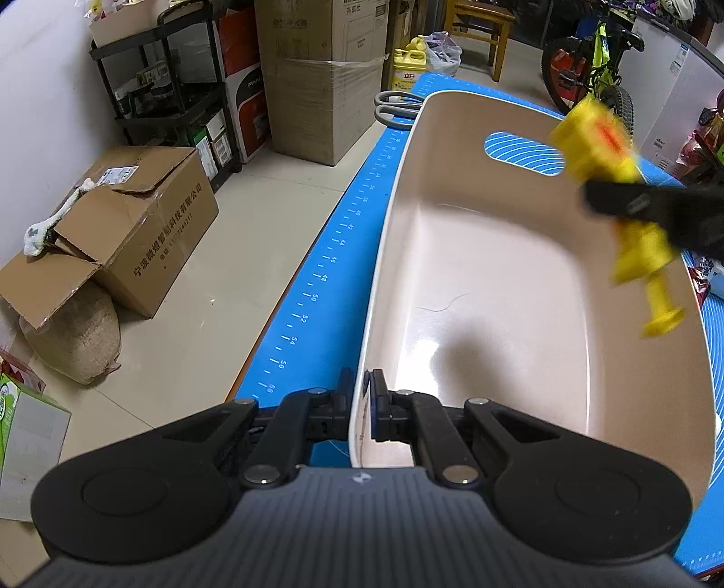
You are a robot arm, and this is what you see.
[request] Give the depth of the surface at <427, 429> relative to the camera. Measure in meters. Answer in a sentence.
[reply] The photo places the surface at <427, 429> at a depth of 0.077 m.
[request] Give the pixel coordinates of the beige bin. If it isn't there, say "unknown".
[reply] <497, 289>
